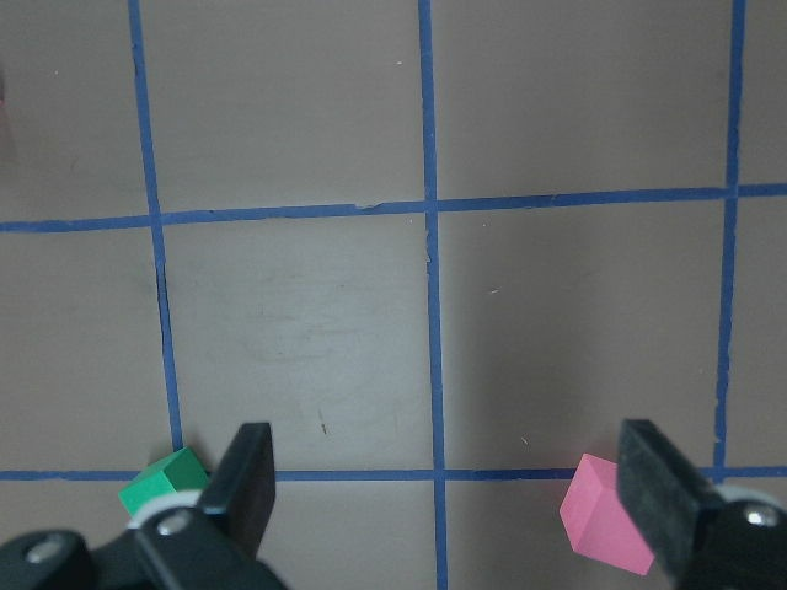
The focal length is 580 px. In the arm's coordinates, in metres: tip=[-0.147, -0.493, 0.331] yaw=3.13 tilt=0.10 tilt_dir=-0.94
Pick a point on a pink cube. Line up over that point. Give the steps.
Pink cube: at (603, 531)
Spot straight below the gripper: (449, 289)
Offset right in the picture: about 0.117 m
Offset up in the picture: about -0.184 m
Picture right, in the arm's axes = (cos(yaw), sin(yaw)) = (cos(3.13), sin(3.13)) = (-1.000, 0.012)
Picture up, in the arm's axes = (-sin(yaw), cos(yaw)) = (-0.012, -1.000)
Move = offset right * picture right + offset up * picture up = 0.117 * (-1.000, 0.012) + (-0.184) * (-0.012, -1.000) = (-0.115, 0.185) m
Target = tip + move = (-0.147, -0.493) + (-0.115, 0.185) = (-0.262, -0.308) m
Length of the move = sqrt((-0.115)^2 + 0.185^2) = 0.218 m
Lined up to begin with (within 0.02 m)? 0.218 >= 0.02, so no
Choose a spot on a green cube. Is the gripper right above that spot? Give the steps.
Green cube: at (178, 472)
Spot straight below the gripper: (449, 289)
Offset right in the picture: about -0.237 m
Offset up in the picture: about -0.157 m
Picture right, in the arm's axes = (cos(yaw), sin(yaw)) = (cos(3.13), sin(3.13)) = (-1.000, 0.012)
Picture up, in the arm's axes = (-sin(yaw), cos(yaw)) = (-0.012, -1.000)
Move = offset right * picture right + offset up * picture up = -0.237 * (-1.000, 0.012) + (-0.157) * (-0.012, -1.000) = (0.239, 0.154) m
Target = tip + move = (-0.147, -0.493) + (0.239, 0.154) = (0.092, -0.339) m
Length of the move = sqrt(0.239^2 + 0.154^2) = 0.284 m
Lined up (within 0.02 m)? 0.284 >= 0.02, so no
